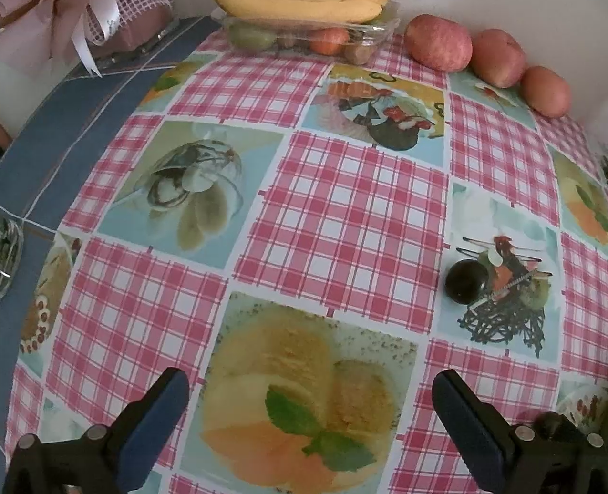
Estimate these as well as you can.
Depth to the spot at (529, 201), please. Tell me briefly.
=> Approximately 200 mm.
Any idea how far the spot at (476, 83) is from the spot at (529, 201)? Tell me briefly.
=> 174 mm or so.
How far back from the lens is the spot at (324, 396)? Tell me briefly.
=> Looks like 145 mm.
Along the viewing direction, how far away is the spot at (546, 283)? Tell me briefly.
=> It's 171 mm away.
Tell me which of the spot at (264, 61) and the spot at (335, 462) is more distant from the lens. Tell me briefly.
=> It would be the spot at (264, 61).
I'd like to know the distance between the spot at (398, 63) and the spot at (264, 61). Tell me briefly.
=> Looks like 146 mm.
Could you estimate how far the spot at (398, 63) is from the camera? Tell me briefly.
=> Close to 273 mm.
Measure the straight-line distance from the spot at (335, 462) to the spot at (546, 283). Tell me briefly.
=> Around 202 mm.
